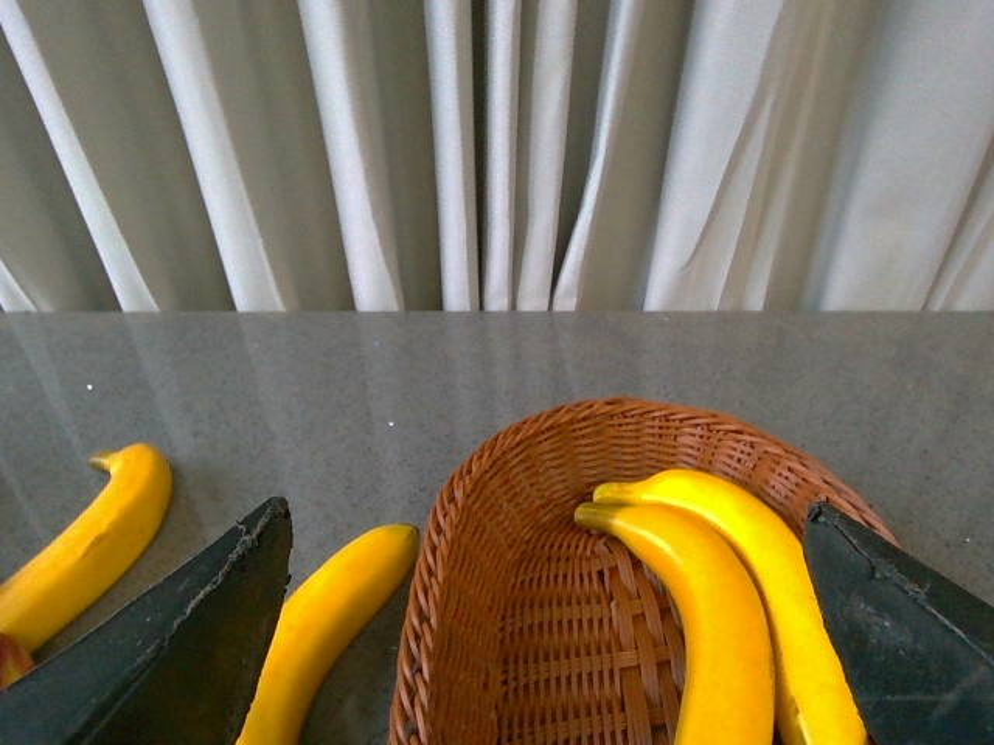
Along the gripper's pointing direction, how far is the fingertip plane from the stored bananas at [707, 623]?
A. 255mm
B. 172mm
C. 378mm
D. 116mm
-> D
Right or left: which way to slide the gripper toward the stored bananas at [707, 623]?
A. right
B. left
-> A
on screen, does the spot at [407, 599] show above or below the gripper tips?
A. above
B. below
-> B
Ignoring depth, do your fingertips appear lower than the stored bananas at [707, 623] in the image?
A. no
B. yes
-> A
